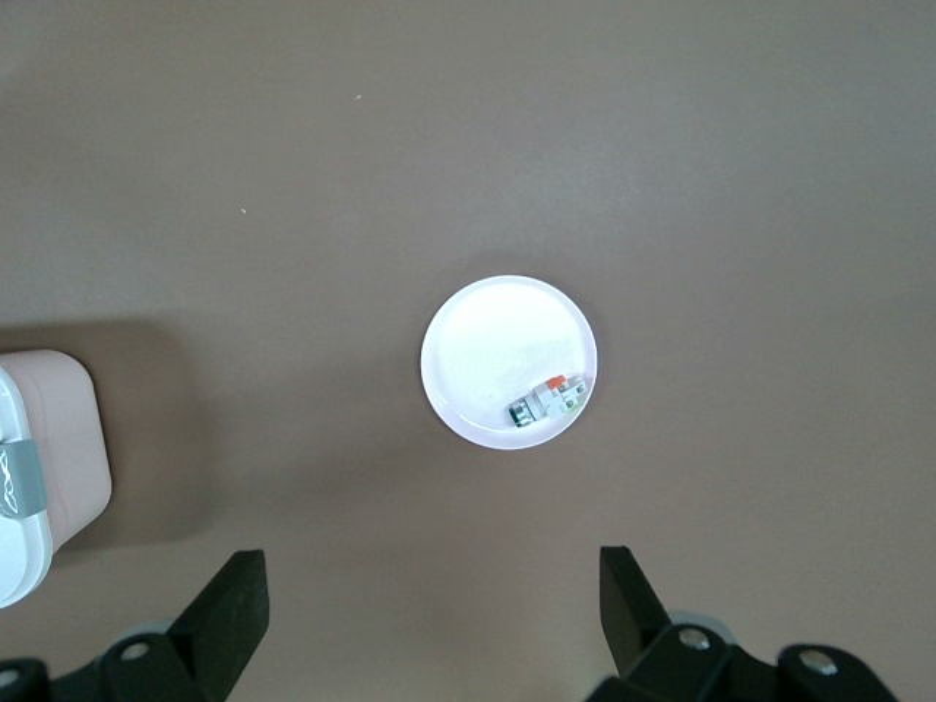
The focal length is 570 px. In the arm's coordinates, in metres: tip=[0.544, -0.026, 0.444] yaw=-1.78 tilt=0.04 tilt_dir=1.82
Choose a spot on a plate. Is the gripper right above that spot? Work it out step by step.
Plate: pixel (508, 332)
Where the gripper would land: (473, 353)
Error right in the image ~ 0.037 m
Error up in the image ~ 0.021 m
Image right, in the arm's axes = (cos(yaw), sin(yaw)) = (cos(-1.78), sin(-1.78)) = (-0.208, -0.978)
Image up, in the arm's axes = (-sin(yaw), cos(yaw)) = (0.978, -0.208)
Move = error right * image right + error up * image up = 0.037 * (-0.208, -0.978) + 0.021 * (0.978, -0.208) = (0.013, -0.041) m
Target = tip + move = (0.544, -0.026) + (0.013, -0.041) = (0.557, -0.067) m
Length of the move = sqrt(0.013**2 + (-0.041)**2) = 0.043 m
Lined up (within 0.02 m)? 0.043 >= 0.02, so no
